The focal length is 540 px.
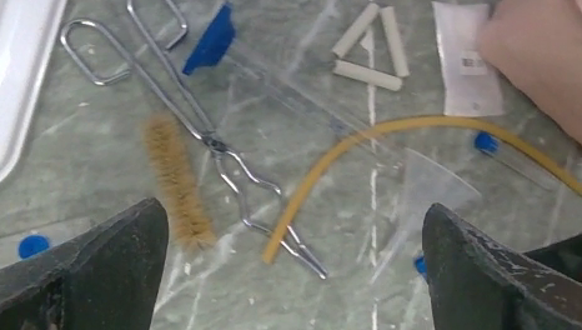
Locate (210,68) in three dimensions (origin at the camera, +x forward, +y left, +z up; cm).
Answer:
(37.7, 5.6, 6.8)

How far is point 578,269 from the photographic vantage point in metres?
0.260

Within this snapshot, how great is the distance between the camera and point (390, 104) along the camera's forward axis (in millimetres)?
416

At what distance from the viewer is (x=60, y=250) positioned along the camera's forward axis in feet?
0.348

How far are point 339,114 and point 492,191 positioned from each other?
147 mm

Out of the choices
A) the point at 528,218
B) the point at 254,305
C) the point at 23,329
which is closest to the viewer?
the point at 23,329

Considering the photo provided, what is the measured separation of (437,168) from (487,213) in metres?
0.058

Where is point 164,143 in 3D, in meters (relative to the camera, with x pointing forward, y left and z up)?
(0.349, 0.081, 0.014)

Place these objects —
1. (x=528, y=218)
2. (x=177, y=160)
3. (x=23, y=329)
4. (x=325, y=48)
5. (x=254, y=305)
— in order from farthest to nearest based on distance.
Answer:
(x=528, y=218) > (x=325, y=48) > (x=254, y=305) > (x=177, y=160) > (x=23, y=329)

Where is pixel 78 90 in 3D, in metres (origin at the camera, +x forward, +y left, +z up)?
(0.352, 0.137, 0.048)

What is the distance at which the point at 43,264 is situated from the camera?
98mm

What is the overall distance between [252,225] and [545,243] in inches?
9.99

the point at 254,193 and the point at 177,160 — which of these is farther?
the point at 254,193

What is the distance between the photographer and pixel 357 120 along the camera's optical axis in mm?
406

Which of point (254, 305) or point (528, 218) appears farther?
point (528, 218)

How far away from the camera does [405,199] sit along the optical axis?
0.412 m

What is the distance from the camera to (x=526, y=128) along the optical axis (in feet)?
1.483

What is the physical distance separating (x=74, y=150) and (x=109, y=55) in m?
0.066

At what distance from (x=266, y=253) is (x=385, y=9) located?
0.203 metres

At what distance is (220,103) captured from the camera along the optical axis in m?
0.378

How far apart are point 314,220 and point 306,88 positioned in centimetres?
9.7

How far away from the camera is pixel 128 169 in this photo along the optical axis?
1.169 ft

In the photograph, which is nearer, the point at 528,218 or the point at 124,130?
the point at 124,130
